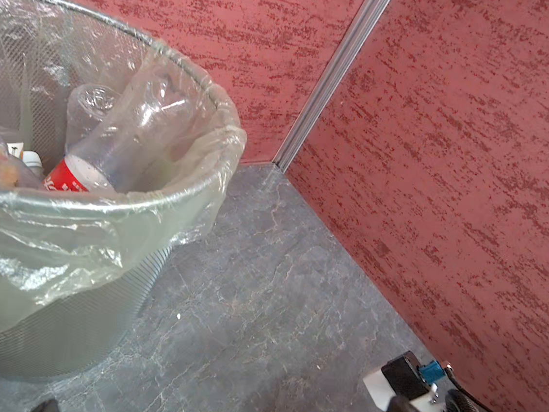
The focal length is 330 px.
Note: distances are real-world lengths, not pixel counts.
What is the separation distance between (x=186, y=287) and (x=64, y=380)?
20.4cm

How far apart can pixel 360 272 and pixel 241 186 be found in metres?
0.316

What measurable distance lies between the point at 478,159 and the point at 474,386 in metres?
0.416

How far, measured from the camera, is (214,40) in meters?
0.550

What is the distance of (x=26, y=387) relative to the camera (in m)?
0.298

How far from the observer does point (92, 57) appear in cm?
32.8

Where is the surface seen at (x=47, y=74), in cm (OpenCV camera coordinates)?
(-23.7, -12.9, 31.7)

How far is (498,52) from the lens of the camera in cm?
63.2

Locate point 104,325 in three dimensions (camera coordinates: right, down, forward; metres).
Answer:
(-0.165, 0.108, 0.288)

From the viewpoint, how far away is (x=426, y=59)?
70.1 centimetres

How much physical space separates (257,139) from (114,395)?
61.7cm

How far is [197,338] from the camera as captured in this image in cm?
44.0

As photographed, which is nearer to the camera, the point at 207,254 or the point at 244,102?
the point at 207,254

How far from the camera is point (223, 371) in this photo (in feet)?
1.404

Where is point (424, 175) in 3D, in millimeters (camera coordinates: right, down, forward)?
(293, -54, 723)

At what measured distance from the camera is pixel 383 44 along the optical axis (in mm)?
750

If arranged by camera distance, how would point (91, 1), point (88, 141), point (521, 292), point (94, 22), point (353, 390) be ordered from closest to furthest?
point (88, 141)
point (94, 22)
point (91, 1)
point (353, 390)
point (521, 292)

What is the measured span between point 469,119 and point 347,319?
0.403 m

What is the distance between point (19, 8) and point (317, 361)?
0.556 metres

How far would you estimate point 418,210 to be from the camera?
2.416 feet

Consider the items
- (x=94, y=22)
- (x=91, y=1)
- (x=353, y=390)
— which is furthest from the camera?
(x=353, y=390)

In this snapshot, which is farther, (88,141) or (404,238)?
(404,238)

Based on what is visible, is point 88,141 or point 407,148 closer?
point 88,141
